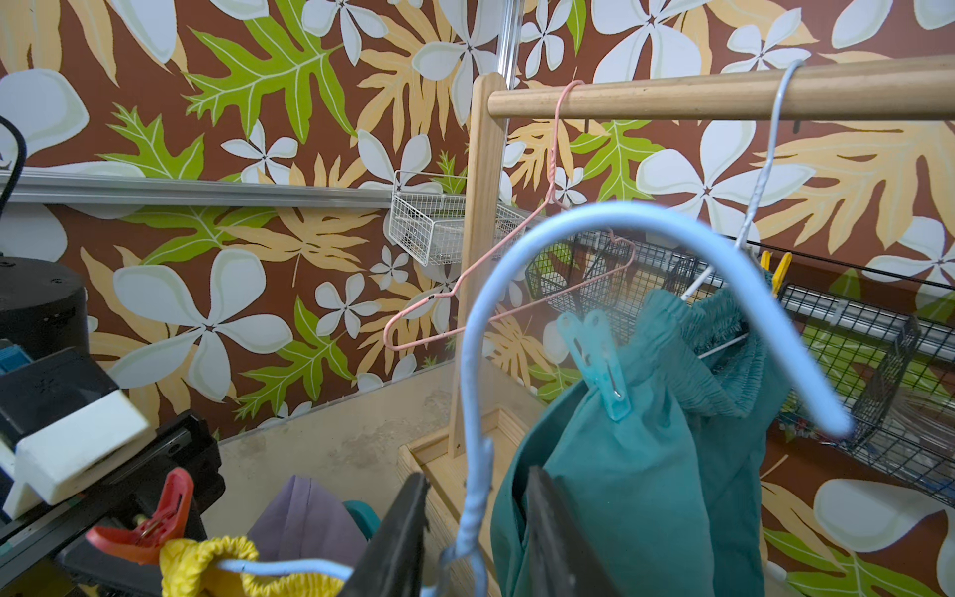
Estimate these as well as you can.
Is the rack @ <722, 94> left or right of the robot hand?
right
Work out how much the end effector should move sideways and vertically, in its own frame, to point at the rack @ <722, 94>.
right 17.1 cm, up 10.2 cm
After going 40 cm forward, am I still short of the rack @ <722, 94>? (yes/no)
no
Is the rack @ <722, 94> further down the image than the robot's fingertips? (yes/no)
no
